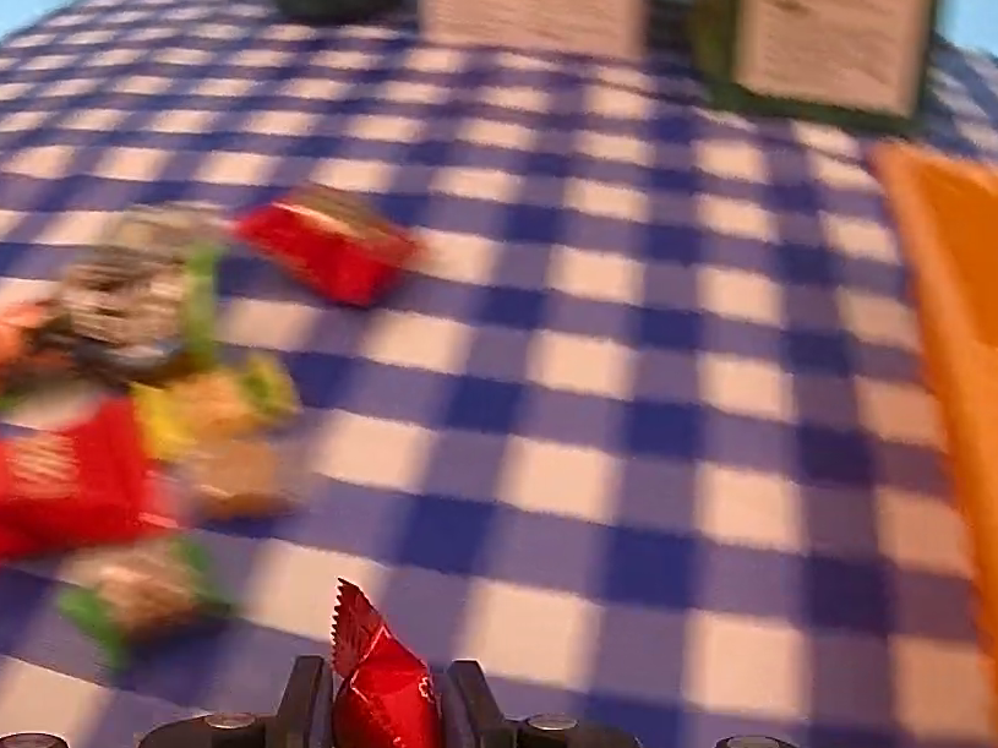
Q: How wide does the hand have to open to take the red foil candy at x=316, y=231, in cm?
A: About 5.1 cm.
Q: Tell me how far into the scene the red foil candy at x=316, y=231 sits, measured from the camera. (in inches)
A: Around 12.3 in.
